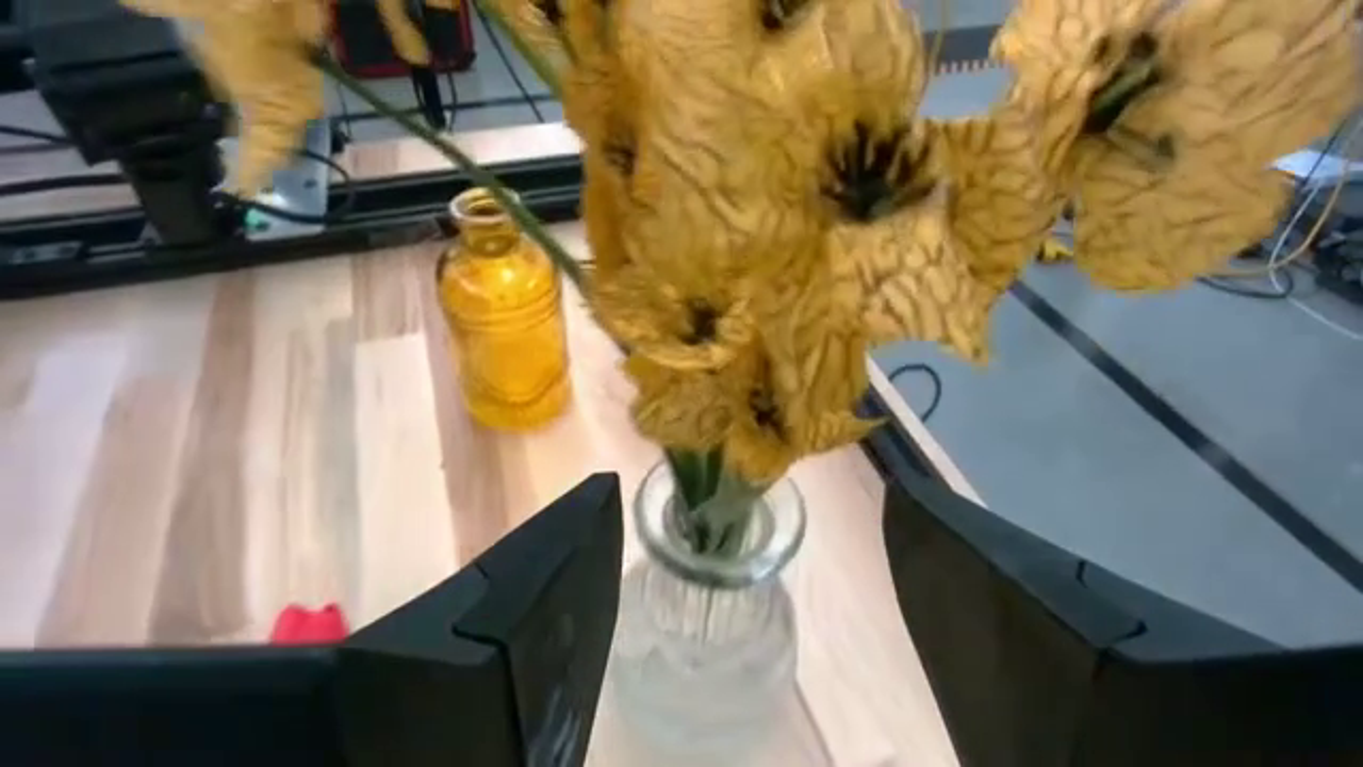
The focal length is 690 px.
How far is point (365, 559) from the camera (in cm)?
33.2
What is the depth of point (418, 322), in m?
0.461
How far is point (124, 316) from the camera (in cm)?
44.9
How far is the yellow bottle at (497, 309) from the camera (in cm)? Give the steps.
Physical size ≈ 5.8 cm
Edges: (445, 317), (559, 300)
Size in the image = √((559 − 445)² + (317 − 300)²) = 115 px
Distance = focal length × physical size / size in the image = 690 × 5.8 / 115 = 34.8 cm
